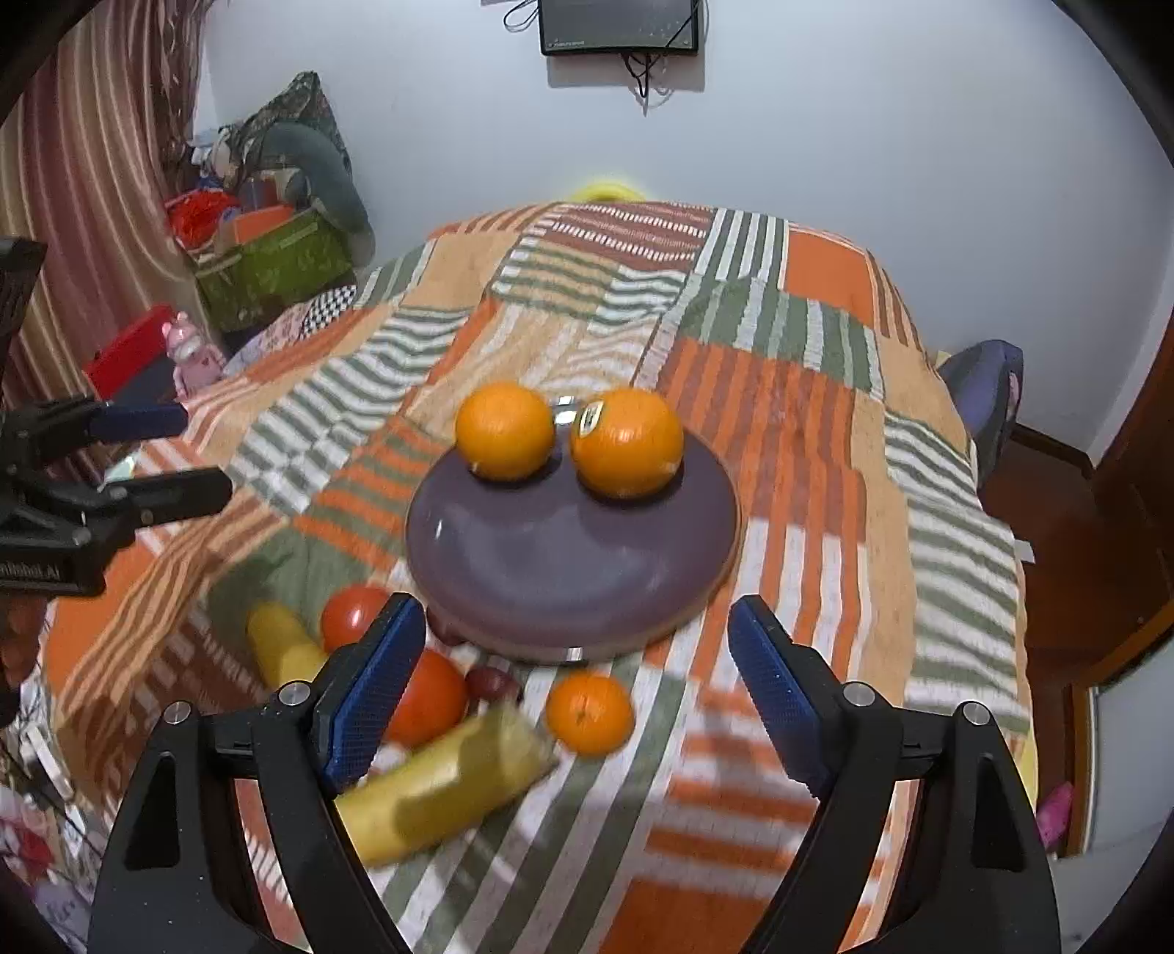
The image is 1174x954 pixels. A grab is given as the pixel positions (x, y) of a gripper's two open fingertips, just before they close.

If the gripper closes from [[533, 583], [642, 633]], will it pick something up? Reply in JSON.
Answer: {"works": false, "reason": "misses"}

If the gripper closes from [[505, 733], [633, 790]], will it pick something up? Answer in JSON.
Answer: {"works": false, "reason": "slips"}

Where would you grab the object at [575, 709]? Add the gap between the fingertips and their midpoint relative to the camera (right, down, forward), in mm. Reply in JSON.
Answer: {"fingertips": [[522, 676], [668, 754]], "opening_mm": 74, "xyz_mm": [8, 98, 176]}

